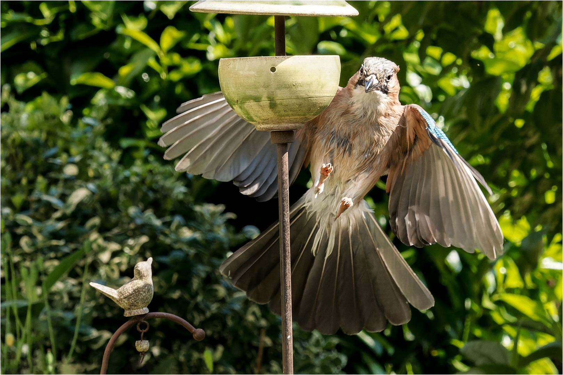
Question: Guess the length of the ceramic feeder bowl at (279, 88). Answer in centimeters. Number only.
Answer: 12.8

